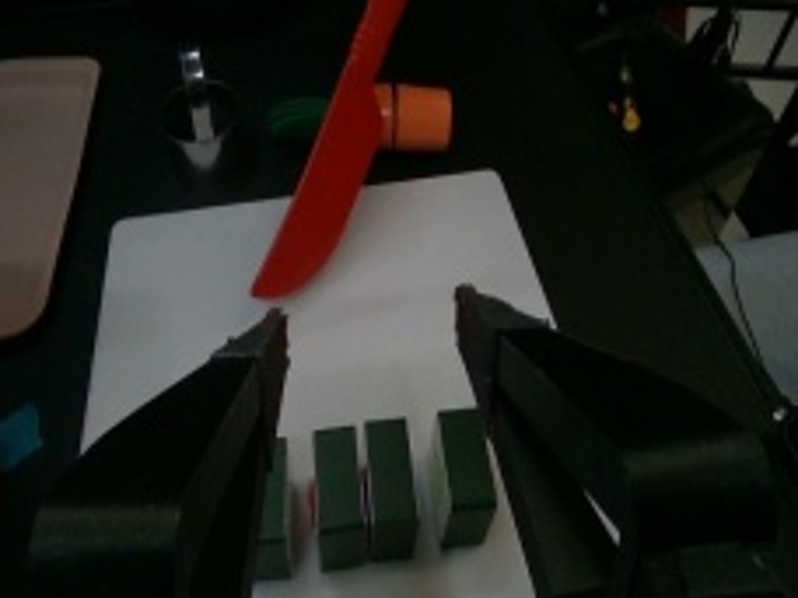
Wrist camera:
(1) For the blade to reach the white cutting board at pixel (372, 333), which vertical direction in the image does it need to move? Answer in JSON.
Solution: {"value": "down"}
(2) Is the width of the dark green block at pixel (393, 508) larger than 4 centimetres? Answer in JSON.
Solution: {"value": false}
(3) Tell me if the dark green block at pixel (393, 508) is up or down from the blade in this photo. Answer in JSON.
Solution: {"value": "down"}
